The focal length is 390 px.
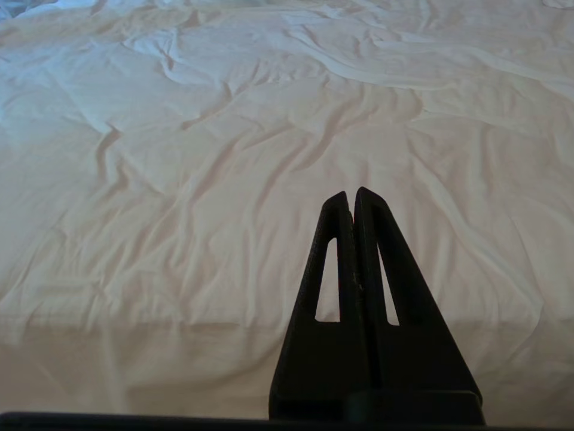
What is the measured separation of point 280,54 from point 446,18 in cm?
41.8

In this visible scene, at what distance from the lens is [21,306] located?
397 millimetres

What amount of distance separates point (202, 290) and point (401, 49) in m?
0.625

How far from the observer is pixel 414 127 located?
0.531 metres

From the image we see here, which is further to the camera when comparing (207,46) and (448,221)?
(207,46)

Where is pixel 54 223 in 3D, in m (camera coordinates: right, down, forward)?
(-0.257, 0.009, 0.445)

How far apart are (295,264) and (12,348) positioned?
0.981 feet

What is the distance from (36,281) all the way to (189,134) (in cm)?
26.4

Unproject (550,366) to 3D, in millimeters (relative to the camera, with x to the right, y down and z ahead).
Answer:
(257, 147, 353)

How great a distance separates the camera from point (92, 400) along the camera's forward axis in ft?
1.366

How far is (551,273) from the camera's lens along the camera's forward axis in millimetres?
345

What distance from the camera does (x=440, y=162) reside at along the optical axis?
1.529 feet

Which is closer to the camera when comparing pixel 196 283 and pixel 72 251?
pixel 196 283

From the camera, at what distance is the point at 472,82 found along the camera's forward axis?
24.42 inches

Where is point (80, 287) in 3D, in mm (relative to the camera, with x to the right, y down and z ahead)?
(-205, 72, 396)

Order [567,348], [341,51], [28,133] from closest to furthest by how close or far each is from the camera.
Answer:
[567,348] < [28,133] < [341,51]

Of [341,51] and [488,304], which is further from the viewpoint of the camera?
[341,51]

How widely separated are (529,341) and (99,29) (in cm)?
103.5

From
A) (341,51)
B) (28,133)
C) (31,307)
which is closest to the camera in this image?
(31,307)

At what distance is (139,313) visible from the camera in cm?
38.0

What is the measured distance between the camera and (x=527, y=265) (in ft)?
1.161

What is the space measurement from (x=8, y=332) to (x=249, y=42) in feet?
2.179

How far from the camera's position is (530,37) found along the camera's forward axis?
0.744 m
